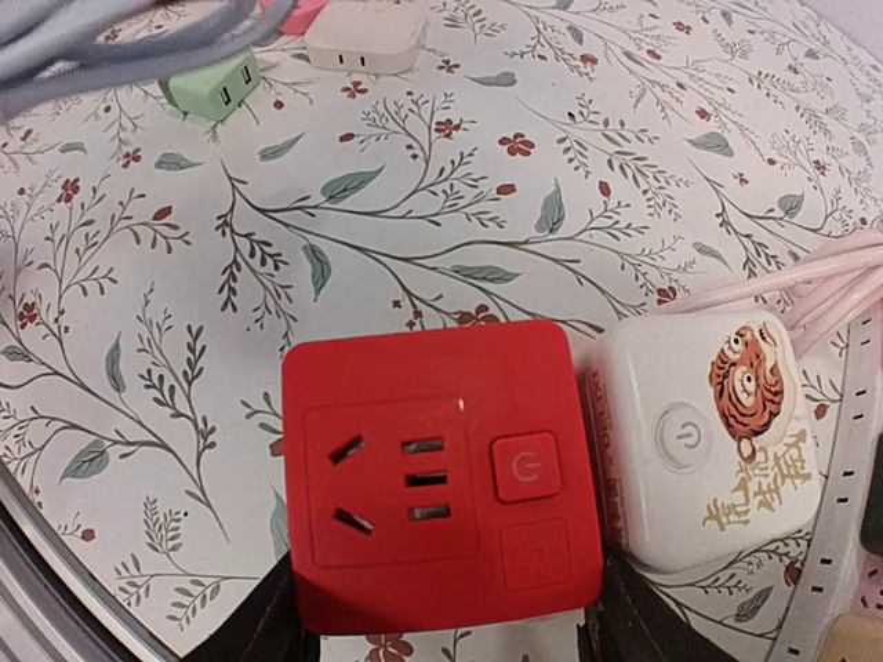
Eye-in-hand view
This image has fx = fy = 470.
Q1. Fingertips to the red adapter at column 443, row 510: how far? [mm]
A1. About 23mm

